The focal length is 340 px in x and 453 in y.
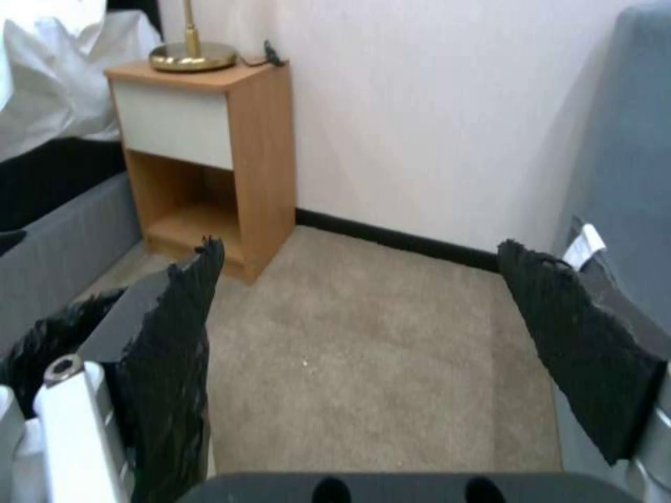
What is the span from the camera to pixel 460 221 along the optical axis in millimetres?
1060

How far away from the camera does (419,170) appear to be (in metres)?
1.05

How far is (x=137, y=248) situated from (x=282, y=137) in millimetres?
563

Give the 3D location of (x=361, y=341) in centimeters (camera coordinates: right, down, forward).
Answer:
(6.6, 17.3, 87.7)

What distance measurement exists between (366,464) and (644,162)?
2.393 ft

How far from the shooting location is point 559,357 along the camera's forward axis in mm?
95

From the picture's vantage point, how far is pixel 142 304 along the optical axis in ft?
0.28

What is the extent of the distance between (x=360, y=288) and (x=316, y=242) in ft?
0.82

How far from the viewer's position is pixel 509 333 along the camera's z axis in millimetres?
897

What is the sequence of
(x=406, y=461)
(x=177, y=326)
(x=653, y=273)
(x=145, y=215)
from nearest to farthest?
1. (x=177, y=326)
2. (x=653, y=273)
3. (x=406, y=461)
4. (x=145, y=215)

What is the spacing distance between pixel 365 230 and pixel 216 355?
22.97 inches

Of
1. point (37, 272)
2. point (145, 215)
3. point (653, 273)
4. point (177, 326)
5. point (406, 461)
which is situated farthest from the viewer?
point (145, 215)

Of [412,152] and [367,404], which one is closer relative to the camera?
[367,404]

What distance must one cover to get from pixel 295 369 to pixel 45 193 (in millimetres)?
743

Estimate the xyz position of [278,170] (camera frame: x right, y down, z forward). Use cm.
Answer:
(-18.3, -19.5, 108.7)

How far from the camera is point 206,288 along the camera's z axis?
0.364 ft

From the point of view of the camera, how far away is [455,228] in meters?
1.07

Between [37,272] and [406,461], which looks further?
[37,272]

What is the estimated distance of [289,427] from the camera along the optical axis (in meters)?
0.71

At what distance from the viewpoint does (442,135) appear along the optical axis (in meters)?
0.99

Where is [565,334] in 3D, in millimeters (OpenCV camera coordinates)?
(62, 17, 92)

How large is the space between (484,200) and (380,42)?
45.9 cm
